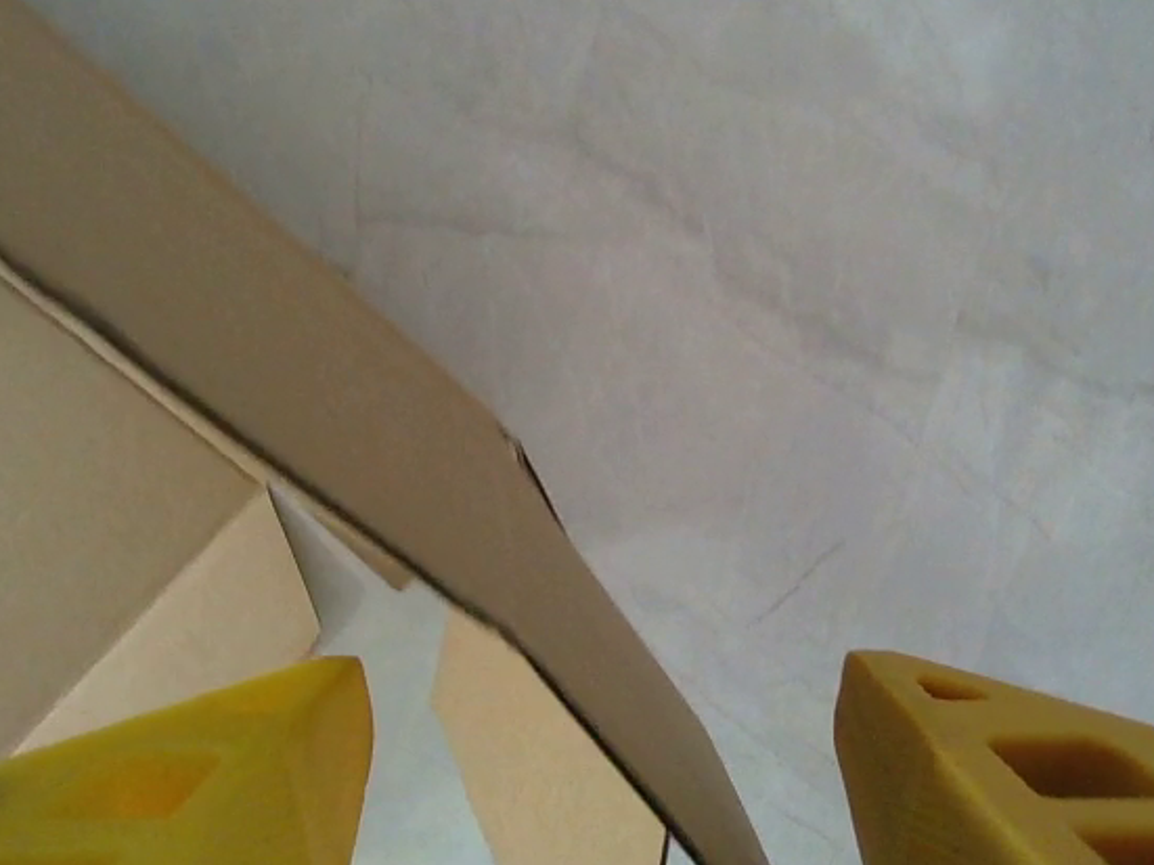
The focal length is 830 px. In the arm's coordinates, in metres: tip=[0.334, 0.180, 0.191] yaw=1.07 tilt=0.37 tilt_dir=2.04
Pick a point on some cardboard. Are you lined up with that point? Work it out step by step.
Cardboard: pixel (89, 518)
Where the gripper would land: (480, 419)
Offset right in the image ≈ -0.120 m
Offset up in the image ≈ -0.025 m
Image right, in the arm's axes = (cos(yaw), sin(yaw)) = (cos(1.07), sin(1.07)) = (0.480, 0.877)
Image up, in the arm's axes = (-sin(yaw), cos(yaw)) = (-0.877, 0.480)
Move = offset right × image right + offset up × image up = -0.120 × (0.480, 0.877) + (-0.025) × (-0.877, 0.480) = (-0.036, -0.117) m
New position = tip + move = (0.334, 0.180) + (-0.036, -0.117) = (0.298, 0.063) m
Distance to move = √((-0.036)² + (-0.117)²) = 0.122 m
Lined up (within 0.02 m)? 0.122 ≥ 0.02, so no
